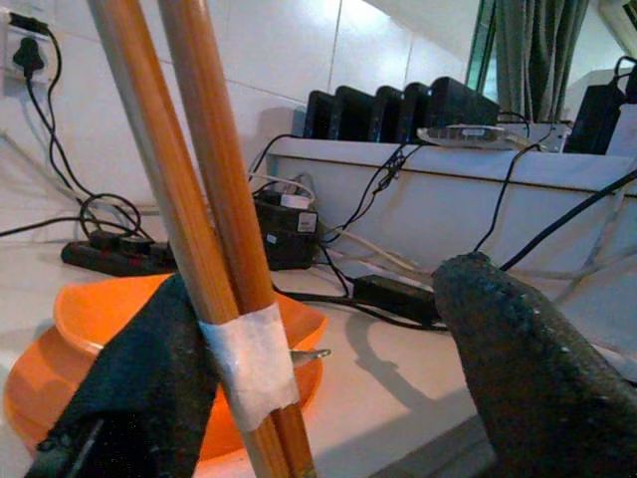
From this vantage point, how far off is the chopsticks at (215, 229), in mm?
72
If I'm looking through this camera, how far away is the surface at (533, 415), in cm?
6.4
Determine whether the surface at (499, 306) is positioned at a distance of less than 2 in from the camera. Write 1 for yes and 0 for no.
0
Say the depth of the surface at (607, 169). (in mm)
390
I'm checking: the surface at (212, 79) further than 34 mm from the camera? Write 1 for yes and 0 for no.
1
